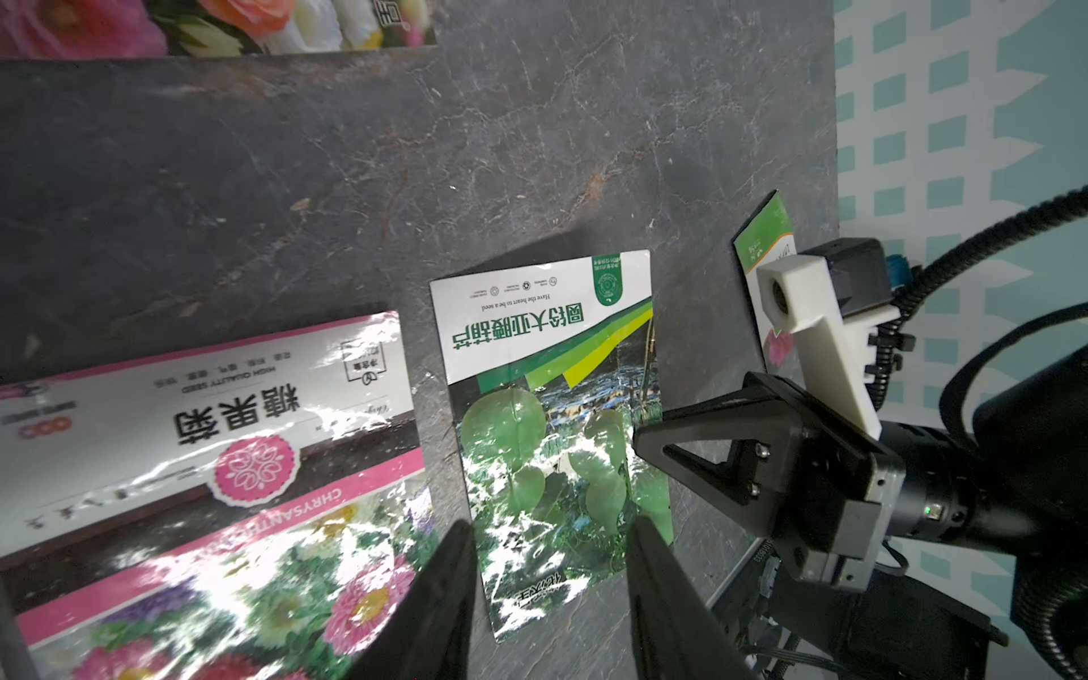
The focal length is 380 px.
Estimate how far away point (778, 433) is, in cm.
19.4
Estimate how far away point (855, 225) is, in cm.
51.9
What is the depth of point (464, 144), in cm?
17.7
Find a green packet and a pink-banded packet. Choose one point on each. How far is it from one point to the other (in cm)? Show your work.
Green packet: at (545, 331), depth ~ 19.8 cm
Pink-banded packet: at (221, 536), depth ~ 12.9 cm
Difference in the image plane ~ 12.8 cm
Depth difference = 19.8 - 12.9 = 6.9 cm
Distance = sqrt(difference in the image plane**2 + depth difference**2) = sqrt(12.8**2 + 6.9**2) = 14.5 cm
